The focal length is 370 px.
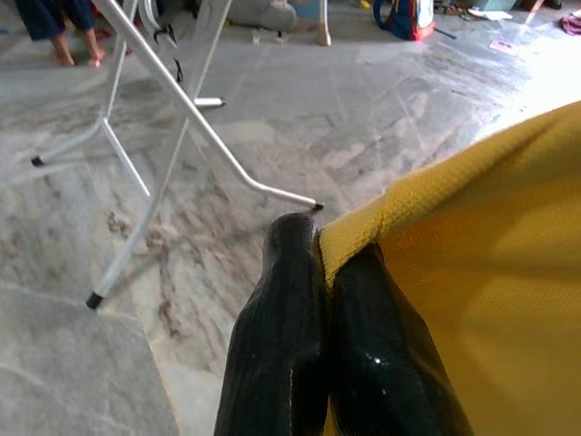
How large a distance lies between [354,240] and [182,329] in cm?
78.4

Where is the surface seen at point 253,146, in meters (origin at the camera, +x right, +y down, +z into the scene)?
(-0.125, -0.226, 1.161)

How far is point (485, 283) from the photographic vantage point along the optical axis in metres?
0.092

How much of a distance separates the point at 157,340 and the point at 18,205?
52.6 cm

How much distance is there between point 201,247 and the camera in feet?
2.974

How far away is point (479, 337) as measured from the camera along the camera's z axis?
0.098 metres

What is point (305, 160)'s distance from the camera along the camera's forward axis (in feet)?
3.780

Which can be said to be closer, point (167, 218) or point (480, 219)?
point (480, 219)

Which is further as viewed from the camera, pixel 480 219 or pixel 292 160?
pixel 292 160

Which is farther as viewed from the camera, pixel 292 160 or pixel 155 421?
pixel 292 160

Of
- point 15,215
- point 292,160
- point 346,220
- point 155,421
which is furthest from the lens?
point 292,160

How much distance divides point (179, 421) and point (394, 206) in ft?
2.427

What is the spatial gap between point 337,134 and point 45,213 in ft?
2.892

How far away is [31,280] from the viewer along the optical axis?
31.59 inches

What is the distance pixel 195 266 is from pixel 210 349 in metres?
0.202

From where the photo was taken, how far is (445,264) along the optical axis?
0.091 metres

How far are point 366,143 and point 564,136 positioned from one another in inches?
48.10

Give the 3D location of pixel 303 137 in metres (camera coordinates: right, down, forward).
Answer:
(0.033, -0.267, 1.220)

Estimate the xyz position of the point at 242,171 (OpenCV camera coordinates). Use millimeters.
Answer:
(-116, -108, 842)

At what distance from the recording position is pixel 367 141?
125.5cm

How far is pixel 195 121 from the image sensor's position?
2.173 ft

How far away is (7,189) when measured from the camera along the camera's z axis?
3.110ft

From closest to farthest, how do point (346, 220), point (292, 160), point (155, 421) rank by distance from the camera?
point (346, 220), point (155, 421), point (292, 160)
